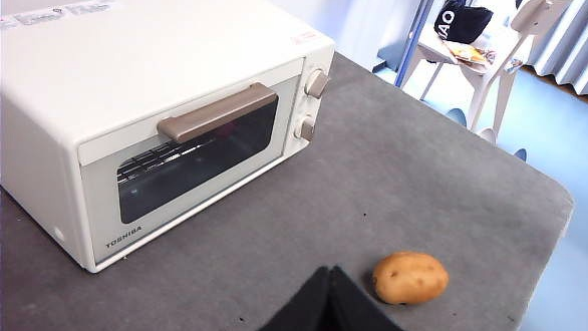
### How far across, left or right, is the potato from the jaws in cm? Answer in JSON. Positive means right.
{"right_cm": 9.3}

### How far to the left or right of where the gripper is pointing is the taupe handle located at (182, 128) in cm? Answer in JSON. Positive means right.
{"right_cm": -13.4}

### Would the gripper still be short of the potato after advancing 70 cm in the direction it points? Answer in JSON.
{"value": false}

